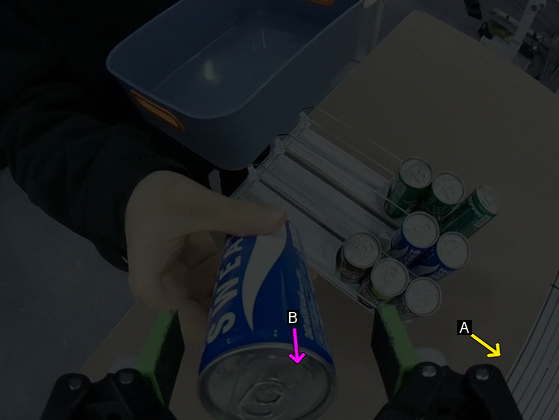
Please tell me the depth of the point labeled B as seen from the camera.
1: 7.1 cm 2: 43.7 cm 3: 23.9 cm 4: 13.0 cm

4

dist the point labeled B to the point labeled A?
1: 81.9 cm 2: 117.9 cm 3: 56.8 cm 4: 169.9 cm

3

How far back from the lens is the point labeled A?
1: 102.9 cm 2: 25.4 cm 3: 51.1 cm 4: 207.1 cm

3

